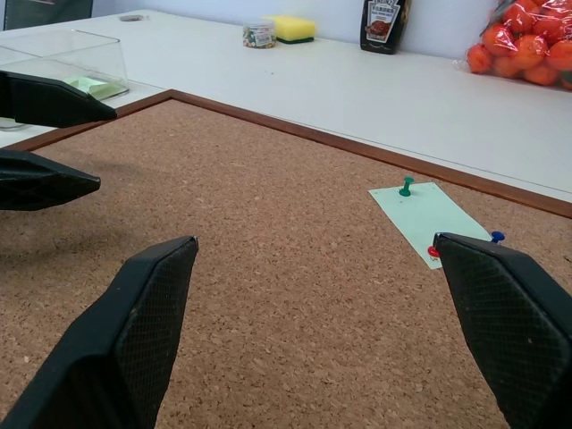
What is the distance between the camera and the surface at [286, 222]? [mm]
About 208 mm from the camera.
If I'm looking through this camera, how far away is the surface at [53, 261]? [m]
The surface at [53, 261] sits about 0.178 m away.
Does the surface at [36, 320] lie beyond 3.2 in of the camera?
yes
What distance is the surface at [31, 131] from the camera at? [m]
Roughly 0.323 m from the viewpoint.
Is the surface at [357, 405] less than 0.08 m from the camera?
no
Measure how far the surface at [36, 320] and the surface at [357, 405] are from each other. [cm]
That's roughly 13.9 cm.
